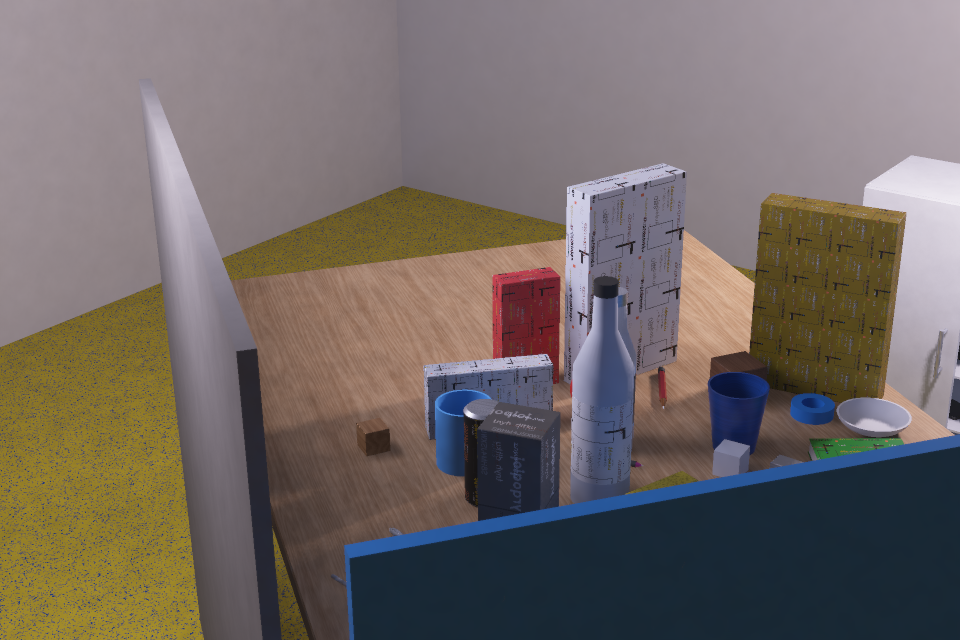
**Range to point (255, 22) (feet)? Just the number.**
14.4

**Does the gap between the lens and the cup at (737, 407) exceed 4 feet? Write 1 for yes and 0 for no.**
1

**I need the actual distance from the box at (825, 295) to the bowl at (873, 416), not the on-screen one. Give it in feet. Just the number.**
0.6

